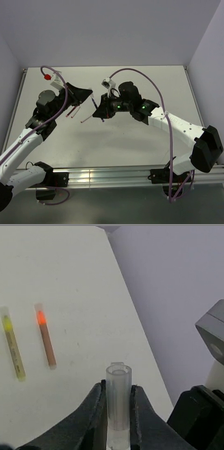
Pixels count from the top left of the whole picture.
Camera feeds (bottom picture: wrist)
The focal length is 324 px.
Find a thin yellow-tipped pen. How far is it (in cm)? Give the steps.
Location: (12, 343)
Endpoints: (2, 307), (22, 380)
Span in the image = sqrt((22 - 2)^2 + (380 - 307)^2) = 76 px
True span: about 12.2 cm
Distance = focal length * true span / span in the image = 324 * 12.2 / 76 = 52.0 cm
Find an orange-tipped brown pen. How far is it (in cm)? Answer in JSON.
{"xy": [45, 336], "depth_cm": 55.3}
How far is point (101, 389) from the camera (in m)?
0.134
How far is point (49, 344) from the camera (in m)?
0.553
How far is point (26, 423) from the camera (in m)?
0.465
